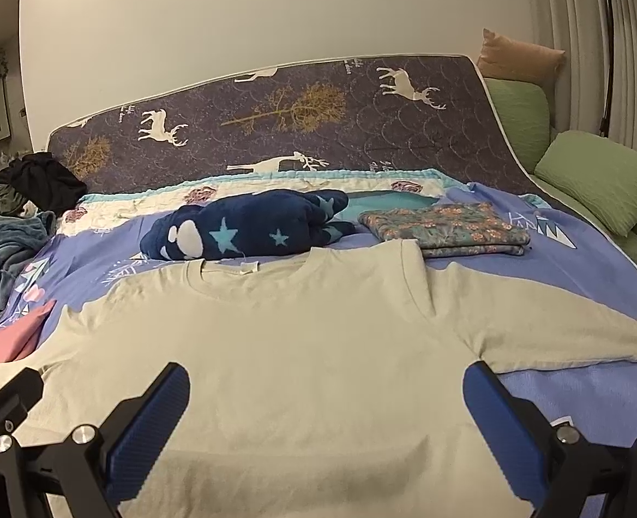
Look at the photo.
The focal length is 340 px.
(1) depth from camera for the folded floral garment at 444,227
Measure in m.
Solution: About 0.438 m
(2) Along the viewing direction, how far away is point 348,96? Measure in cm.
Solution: About 112.2 cm
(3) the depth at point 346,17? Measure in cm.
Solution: About 112.4 cm
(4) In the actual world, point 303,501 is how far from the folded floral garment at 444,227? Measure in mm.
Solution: About 380 mm
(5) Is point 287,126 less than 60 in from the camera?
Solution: Yes
